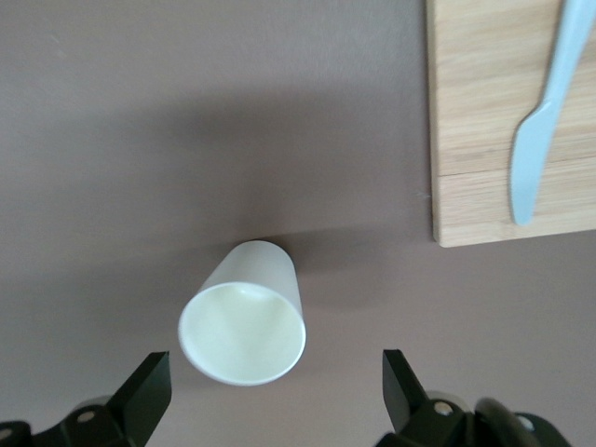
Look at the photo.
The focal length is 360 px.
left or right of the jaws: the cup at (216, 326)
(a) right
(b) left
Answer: b
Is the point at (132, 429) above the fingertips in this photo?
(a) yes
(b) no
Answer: b
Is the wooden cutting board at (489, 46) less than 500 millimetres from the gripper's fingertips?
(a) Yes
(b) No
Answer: a
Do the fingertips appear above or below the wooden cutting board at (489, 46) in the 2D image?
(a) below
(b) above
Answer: a
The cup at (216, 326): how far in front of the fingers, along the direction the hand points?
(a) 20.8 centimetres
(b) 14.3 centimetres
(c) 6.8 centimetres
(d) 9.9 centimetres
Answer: c
